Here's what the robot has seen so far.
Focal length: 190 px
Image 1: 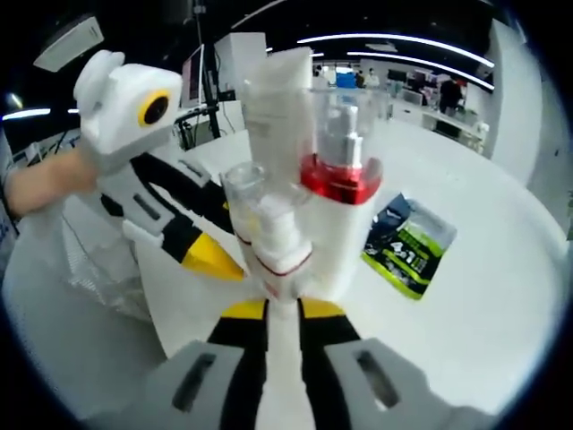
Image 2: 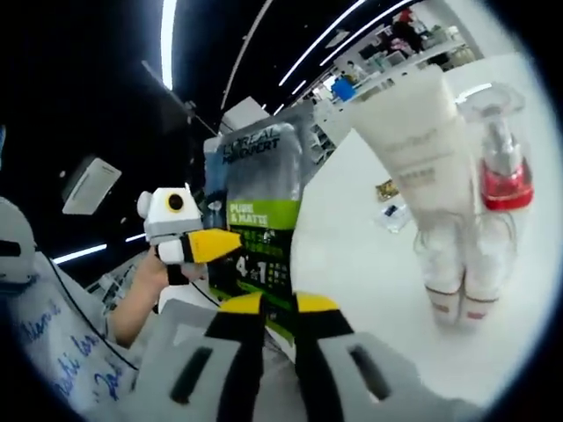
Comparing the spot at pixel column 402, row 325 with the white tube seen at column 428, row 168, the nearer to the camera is the white tube seen at column 428, row 168.
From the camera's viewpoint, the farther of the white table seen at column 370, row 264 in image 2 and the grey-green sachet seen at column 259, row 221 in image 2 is the white table.
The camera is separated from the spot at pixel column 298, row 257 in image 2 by 14.9 inches.
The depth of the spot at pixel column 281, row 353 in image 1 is 4.9 inches.
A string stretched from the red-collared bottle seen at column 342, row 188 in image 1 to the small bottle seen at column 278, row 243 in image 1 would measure 1.5 inches.
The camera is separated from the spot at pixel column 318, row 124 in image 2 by 113.0 inches.
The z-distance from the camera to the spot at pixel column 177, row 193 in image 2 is 8.4 inches.
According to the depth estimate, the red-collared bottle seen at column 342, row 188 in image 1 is 3.0 inches from the camera.
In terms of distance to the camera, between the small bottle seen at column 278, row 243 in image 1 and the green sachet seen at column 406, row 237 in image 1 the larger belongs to the green sachet.
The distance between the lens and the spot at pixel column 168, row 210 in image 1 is 4.4 inches.
